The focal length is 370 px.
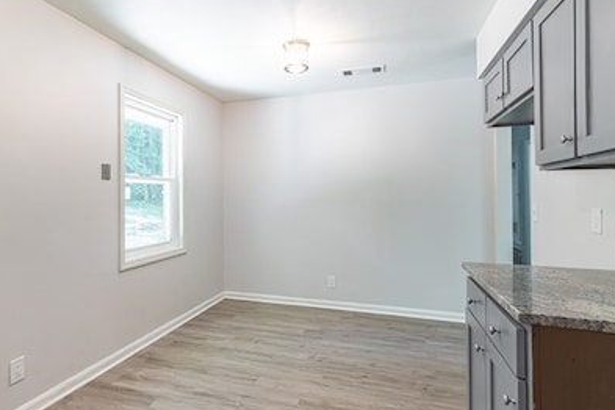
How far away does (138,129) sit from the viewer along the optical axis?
3.24 metres

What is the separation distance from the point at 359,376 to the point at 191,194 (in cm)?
239

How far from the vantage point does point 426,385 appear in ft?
8.69

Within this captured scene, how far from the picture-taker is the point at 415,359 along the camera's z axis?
306 cm

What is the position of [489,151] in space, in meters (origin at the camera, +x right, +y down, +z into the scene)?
(1.68, -0.52, 3.70)

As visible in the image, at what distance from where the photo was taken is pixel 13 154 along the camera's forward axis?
1.94 metres

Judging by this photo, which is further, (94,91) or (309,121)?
(309,121)

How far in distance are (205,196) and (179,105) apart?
1085mm

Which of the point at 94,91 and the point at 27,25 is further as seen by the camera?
the point at 94,91

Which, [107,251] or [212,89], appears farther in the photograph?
[212,89]

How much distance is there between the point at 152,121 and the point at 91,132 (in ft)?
3.18

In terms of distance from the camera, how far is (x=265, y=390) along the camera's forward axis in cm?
251

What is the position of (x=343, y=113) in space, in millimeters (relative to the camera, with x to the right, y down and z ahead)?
(368, -1031, 4179)

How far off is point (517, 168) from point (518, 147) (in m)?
0.26

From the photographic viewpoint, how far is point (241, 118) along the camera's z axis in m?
4.49

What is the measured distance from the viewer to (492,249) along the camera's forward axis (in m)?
3.67

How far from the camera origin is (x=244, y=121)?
176 inches

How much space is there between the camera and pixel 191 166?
391 cm

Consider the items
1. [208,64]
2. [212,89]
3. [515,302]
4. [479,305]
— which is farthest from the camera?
[212,89]

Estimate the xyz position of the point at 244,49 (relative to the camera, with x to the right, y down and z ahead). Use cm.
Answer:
(-52, -126, 291)

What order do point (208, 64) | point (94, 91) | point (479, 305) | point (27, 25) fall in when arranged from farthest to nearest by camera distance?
point (208, 64) → point (94, 91) → point (27, 25) → point (479, 305)

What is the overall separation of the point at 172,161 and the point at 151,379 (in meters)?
2.06

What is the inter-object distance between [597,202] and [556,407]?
1152 millimetres
